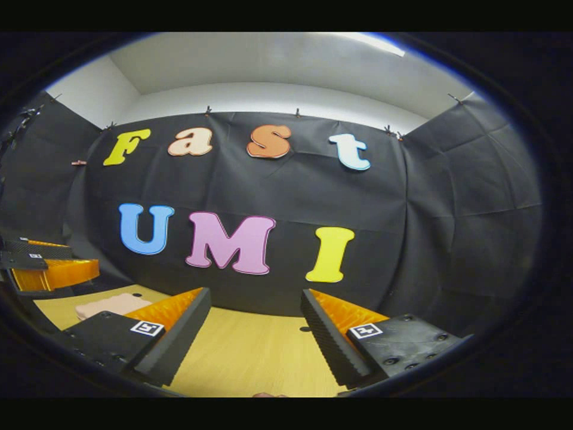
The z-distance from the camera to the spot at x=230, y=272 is 73.1 cm.
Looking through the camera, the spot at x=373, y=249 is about 76.5 cm away.
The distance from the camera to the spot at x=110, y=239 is 59.4 cm.
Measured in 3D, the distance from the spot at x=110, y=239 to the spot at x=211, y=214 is 64.4 cm.
